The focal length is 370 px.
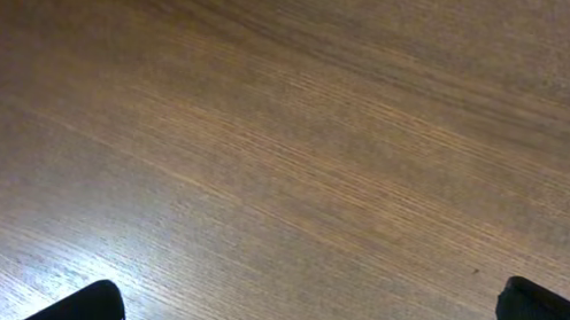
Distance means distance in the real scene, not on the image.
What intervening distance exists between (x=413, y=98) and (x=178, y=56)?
162mm

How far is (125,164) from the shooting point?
265mm

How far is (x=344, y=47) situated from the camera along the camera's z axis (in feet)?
0.797

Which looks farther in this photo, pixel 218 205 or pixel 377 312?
pixel 218 205

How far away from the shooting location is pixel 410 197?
22.2cm

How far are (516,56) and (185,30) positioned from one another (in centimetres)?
21.9

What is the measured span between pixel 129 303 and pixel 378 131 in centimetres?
19.8

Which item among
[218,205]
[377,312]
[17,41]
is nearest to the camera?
[377,312]

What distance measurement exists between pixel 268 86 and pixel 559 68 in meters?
0.182

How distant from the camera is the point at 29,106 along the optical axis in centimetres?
28.7

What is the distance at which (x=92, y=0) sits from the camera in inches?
11.33

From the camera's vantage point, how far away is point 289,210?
0.237 meters

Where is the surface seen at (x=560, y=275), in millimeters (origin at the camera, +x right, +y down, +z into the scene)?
(159, 67, 199)

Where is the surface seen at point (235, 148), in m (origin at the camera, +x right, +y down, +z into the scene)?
(-0.032, -0.007, 0.250)

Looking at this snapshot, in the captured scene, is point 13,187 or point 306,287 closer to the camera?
point 306,287

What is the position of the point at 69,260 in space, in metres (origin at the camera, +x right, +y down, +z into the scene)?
(-0.146, 0.069, 0.265)

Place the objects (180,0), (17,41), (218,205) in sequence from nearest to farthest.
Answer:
(218,205) < (180,0) < (17,41)

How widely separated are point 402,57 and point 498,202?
107 mm

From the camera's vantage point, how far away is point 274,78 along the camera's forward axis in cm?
25.0

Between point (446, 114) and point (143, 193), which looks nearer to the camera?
point (446, 114)

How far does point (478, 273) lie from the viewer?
20.8cm

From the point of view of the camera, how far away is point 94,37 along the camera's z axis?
283 millimetres

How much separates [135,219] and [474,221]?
0.218 metres
